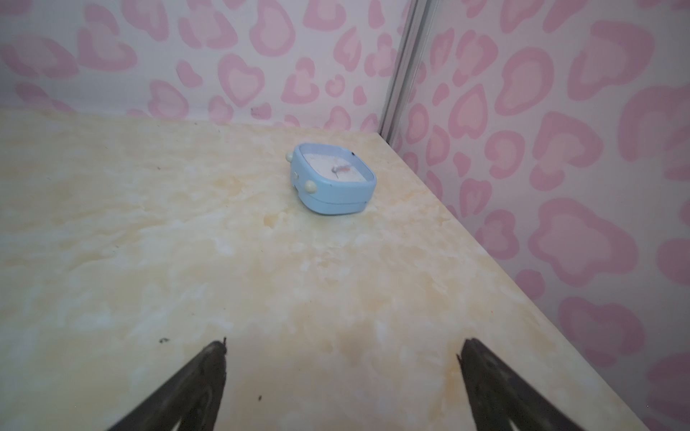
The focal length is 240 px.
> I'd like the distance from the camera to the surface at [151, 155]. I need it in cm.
Looks like 29.9 centimetres.
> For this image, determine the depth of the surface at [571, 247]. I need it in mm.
The surface at [571, 247] sits about 261 millimetres away.
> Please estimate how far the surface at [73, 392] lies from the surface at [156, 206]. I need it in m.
It's about 0.152 metres.
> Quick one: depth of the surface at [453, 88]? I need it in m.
0.391 metres.
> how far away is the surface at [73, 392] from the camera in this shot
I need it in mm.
Depth: 129 millimetres.
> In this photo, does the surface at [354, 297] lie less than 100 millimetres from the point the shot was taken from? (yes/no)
no
